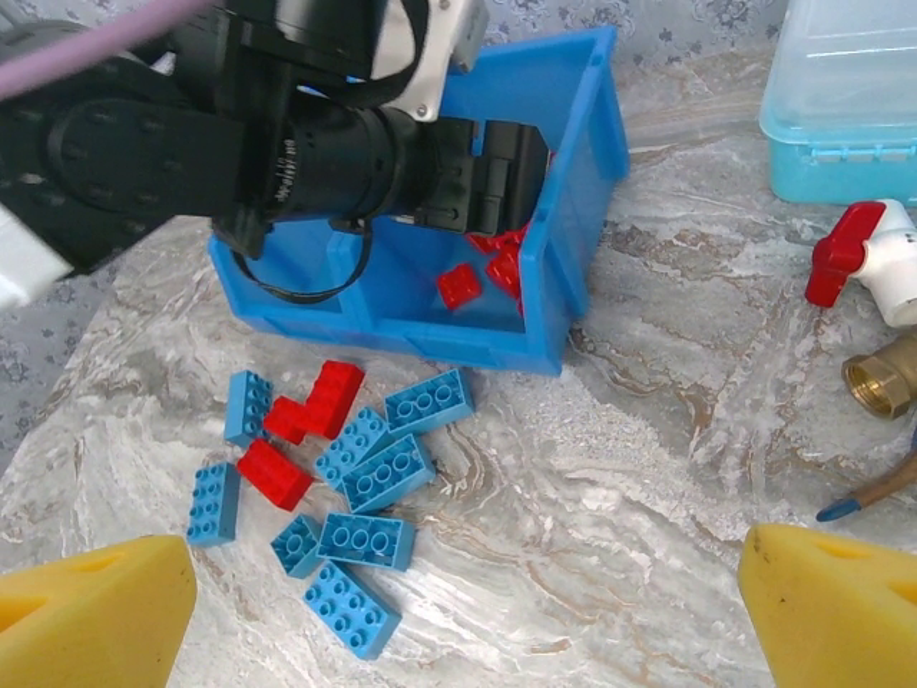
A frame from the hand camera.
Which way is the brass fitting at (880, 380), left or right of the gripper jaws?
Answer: Going by the photo, right.
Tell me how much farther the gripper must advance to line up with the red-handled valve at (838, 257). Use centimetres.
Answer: Still 24.9 cm.
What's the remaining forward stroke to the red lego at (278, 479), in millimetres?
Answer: I'd say 286 mm.
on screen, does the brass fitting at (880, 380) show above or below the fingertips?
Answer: In the image, the brass fitting at (880, 380) is above the fingertips.
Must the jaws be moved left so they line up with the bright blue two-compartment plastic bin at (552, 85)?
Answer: no
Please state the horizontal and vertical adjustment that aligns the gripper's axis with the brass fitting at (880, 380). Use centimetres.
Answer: The alignment correction needed for the brass fitting at (880, 380) in the gripper frame is 22.4 cm to the right and 7.2 cm down.
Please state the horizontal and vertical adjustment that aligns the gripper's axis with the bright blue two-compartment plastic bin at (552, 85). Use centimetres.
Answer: Shift 7.1 cm to the right and 7.0 cm up.
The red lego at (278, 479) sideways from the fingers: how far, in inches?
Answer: 5.7 in to the left, more or less.
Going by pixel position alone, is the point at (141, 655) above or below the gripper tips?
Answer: In the picture, the point at (141, 655) is below the gripper tips.
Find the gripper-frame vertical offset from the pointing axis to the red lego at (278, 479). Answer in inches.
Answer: The up/down offset of the red lego at (278, 479) from the tool axis, in the end effector's frame, is 8.4 in down.
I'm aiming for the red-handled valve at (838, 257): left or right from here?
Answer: My answer: right.
